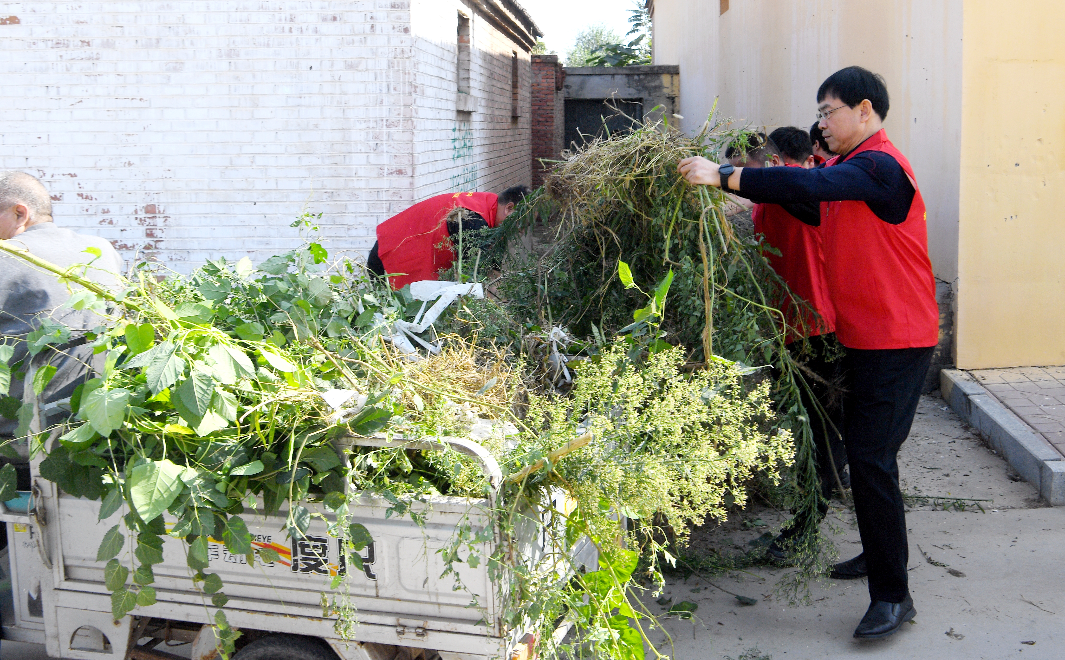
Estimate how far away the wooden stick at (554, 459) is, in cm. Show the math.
Edge pixels: (511, 482), (593, 434)
Physical span ≈ 23.8 cm
Apparent span = √((593 - 511)² + (482 - 434)²) = 95 px
Focal length ≈ 820 px
Depth = focal length · physical span / apparent span = 820 · 23.8 / 95 = 205.4 cm
